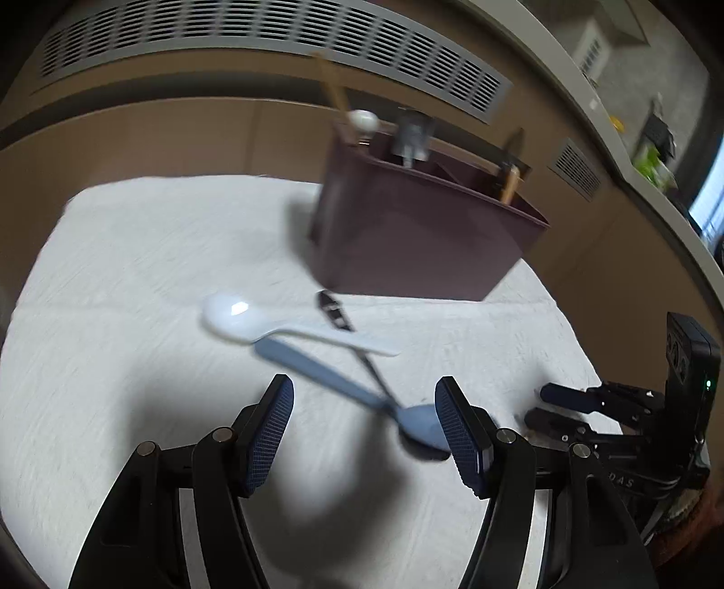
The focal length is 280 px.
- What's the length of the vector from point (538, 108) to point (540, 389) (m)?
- 0.402 metres.
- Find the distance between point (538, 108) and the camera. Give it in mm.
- 284 millimetres.
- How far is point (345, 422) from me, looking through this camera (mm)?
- 146 millimetres.
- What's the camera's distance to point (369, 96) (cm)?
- 24.1 centimetres.
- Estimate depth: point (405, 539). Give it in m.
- 0.110 metres.
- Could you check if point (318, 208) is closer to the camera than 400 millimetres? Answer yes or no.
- Yes.
